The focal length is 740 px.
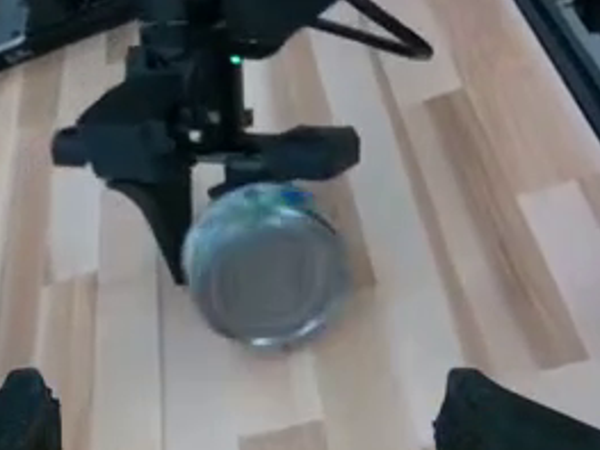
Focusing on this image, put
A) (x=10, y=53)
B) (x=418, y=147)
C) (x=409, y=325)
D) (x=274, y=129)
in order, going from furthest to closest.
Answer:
1. (x=10, y=53)
2. (x=274, y=129)
3. (x=418, y=147)
4. (x=409, y=325)

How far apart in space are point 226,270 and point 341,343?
0.08 m

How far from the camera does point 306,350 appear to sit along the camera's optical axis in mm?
421

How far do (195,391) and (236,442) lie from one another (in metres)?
0.04

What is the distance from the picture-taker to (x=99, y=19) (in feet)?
2.29

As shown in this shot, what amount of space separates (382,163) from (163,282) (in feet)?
0.54

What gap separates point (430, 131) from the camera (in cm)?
51.1

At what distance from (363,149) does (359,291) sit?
117 millimetres

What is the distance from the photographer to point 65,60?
0.69m

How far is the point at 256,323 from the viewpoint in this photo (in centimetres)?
40.2

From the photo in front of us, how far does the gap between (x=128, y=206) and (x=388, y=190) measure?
0.19 meters

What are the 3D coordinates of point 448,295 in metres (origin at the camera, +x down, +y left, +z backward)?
(0.040, -0.080, -0.425)

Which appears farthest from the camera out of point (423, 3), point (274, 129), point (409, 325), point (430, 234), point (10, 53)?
point (10, 53)

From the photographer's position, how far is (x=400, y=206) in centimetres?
47.5

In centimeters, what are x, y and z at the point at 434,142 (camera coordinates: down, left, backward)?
(-5.2, -8.4, -50.3)

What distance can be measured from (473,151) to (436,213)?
53 mm

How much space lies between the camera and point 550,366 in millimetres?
384

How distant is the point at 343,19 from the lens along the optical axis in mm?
617

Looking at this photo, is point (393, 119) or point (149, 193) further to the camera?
point (393, 119)

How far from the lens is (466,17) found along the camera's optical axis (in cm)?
57.7

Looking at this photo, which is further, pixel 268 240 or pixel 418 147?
pixel 418 147

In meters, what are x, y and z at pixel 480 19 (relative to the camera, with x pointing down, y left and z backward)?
(-0.147, -0.126, -0.571)
